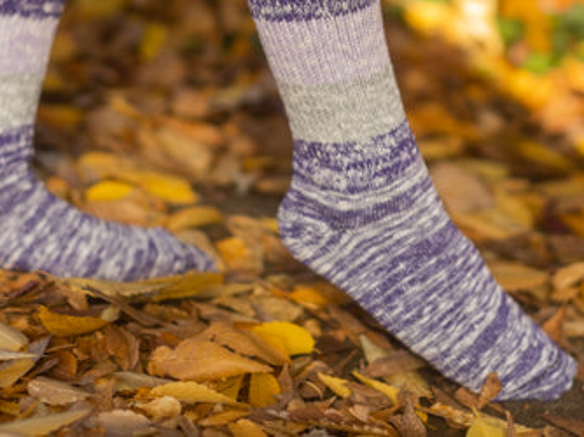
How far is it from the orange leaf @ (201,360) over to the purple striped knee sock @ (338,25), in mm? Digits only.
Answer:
242
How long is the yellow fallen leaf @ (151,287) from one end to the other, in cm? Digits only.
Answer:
11.1
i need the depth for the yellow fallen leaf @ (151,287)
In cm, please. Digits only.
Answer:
107.8
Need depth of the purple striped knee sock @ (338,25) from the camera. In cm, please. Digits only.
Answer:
99.6
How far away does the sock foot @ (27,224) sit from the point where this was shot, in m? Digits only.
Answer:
1.106
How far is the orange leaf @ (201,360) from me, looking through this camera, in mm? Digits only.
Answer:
1001
